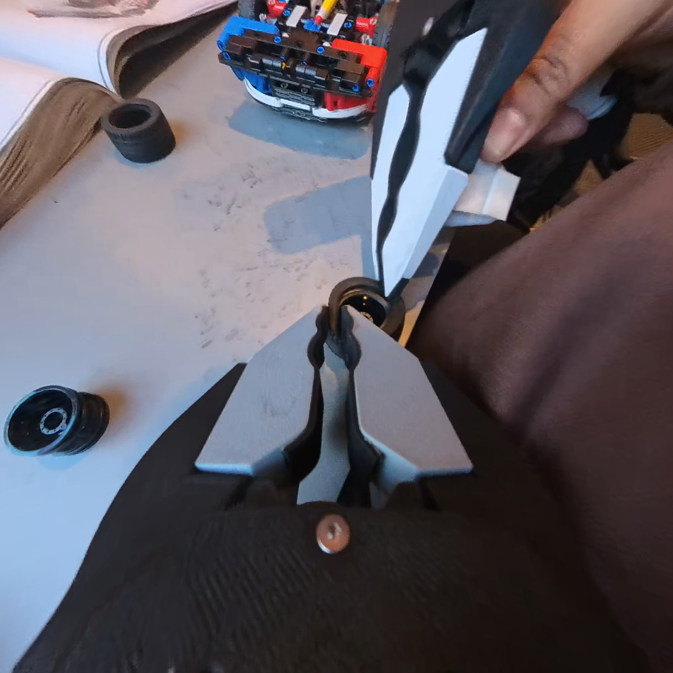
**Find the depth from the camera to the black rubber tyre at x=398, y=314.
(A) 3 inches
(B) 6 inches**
(B)

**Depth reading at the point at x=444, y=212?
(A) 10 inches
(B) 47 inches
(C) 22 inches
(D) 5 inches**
(D)

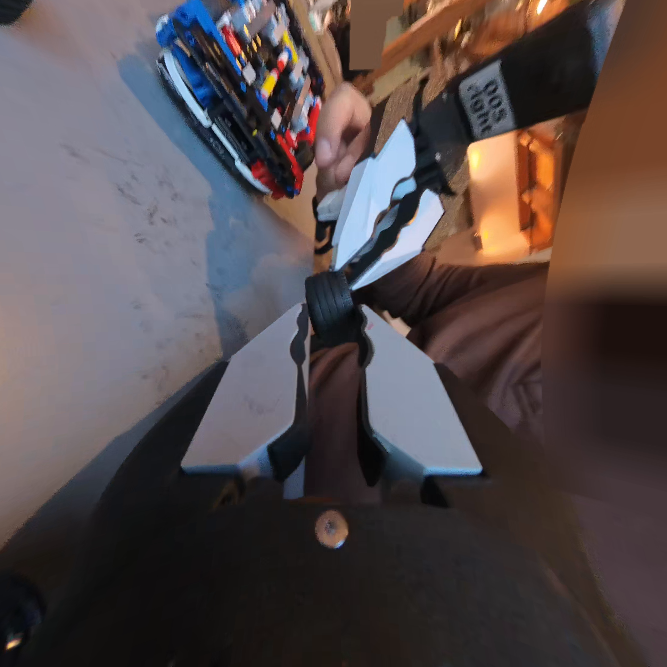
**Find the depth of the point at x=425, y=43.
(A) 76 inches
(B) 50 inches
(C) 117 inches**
(C)

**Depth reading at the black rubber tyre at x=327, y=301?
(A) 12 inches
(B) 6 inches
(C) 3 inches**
(B)

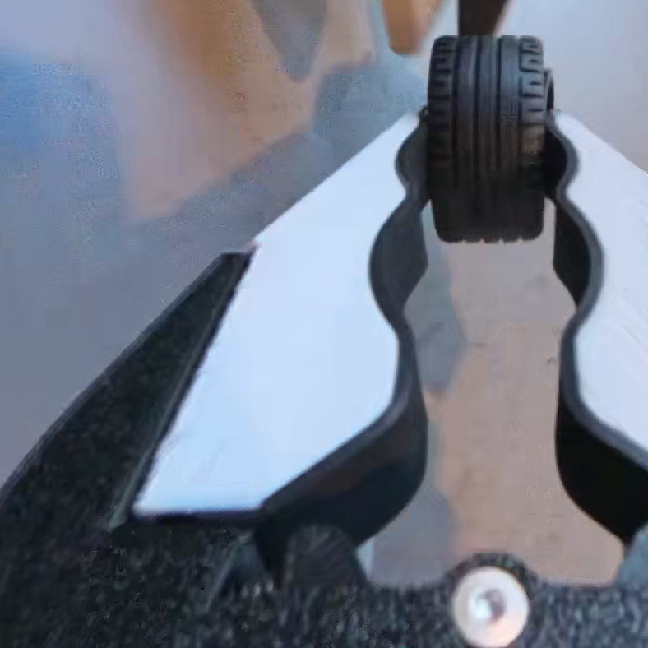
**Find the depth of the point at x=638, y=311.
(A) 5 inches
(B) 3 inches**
(B)

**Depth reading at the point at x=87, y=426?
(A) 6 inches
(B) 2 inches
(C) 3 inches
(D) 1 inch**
(C)

